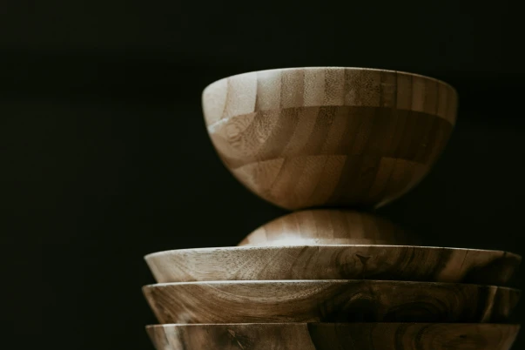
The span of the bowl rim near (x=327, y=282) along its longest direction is 172mm.
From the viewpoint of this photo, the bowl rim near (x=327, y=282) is 684mm away.
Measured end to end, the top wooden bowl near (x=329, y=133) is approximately 118mm.
